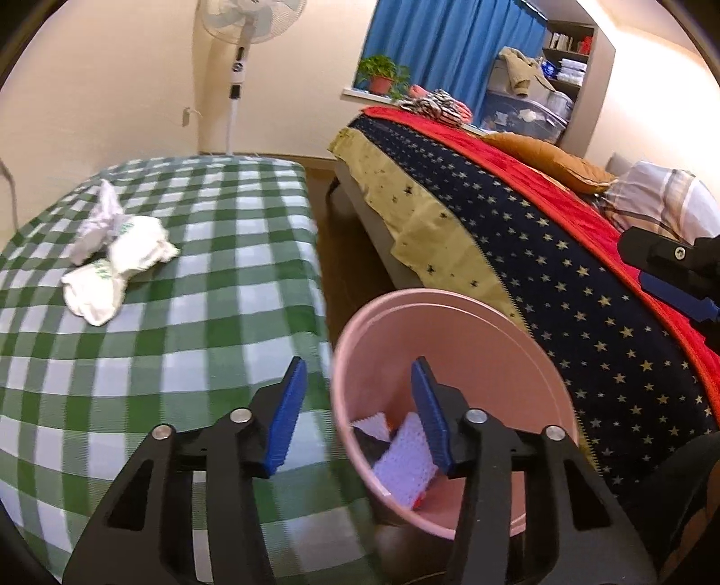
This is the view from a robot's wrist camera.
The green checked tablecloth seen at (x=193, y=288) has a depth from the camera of 0.20m.
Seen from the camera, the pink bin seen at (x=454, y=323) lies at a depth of 0.30m.
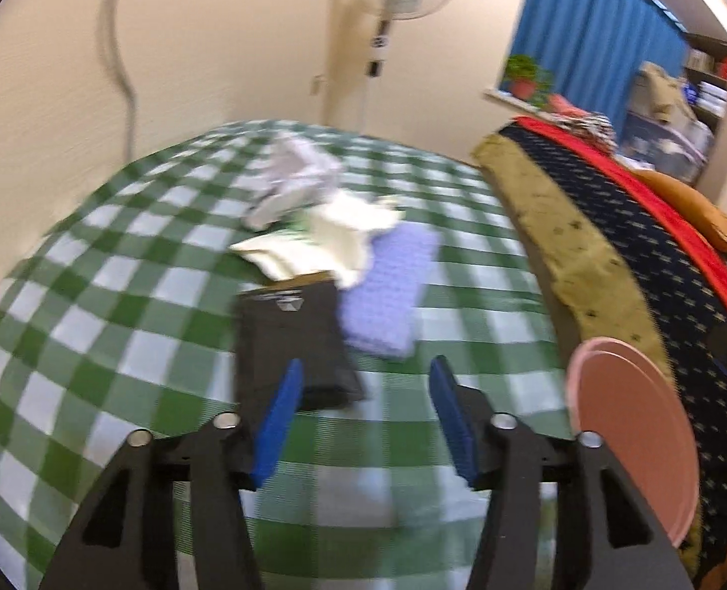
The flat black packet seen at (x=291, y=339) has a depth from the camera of 0.16m.
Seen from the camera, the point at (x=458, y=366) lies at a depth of 0.19m.
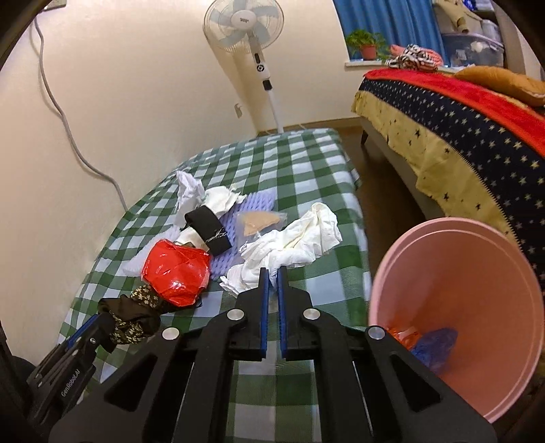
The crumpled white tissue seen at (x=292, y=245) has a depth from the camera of 0.13m.
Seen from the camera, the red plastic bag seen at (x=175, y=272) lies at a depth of 0.19m.
